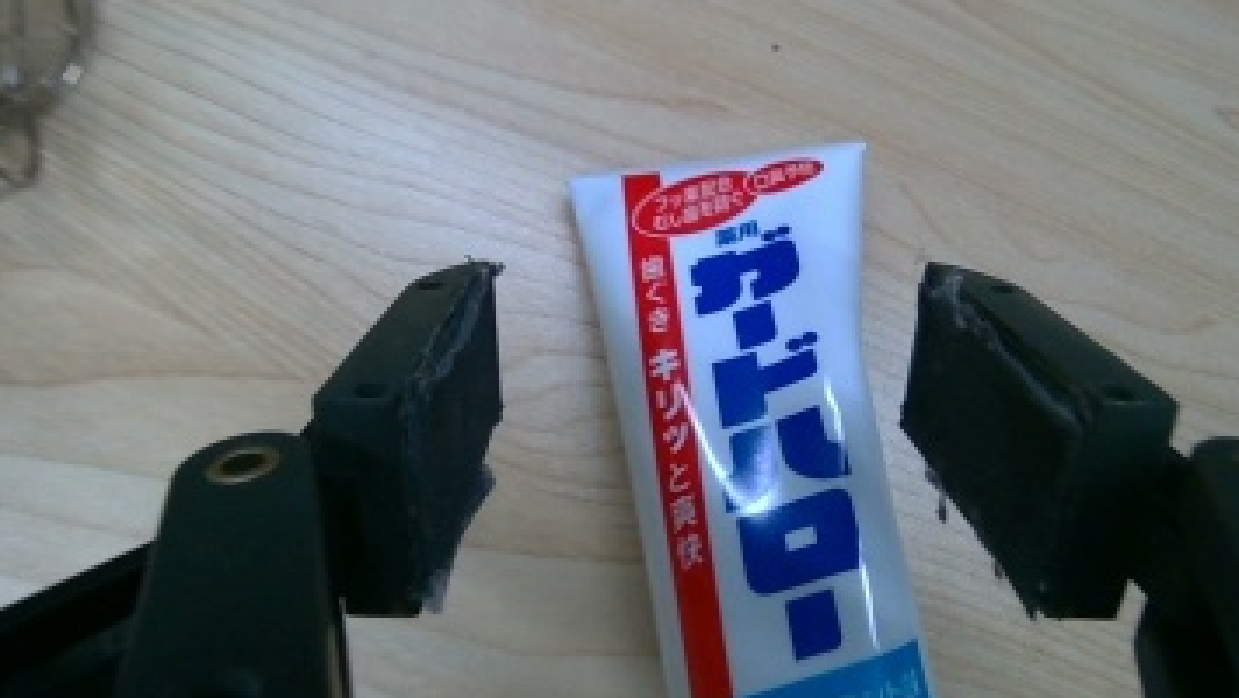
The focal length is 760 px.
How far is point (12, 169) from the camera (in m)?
0.154
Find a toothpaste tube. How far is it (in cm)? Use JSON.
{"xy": [720, 239], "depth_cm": 14.2}
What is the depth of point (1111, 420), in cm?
6.7
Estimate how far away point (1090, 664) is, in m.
0.143
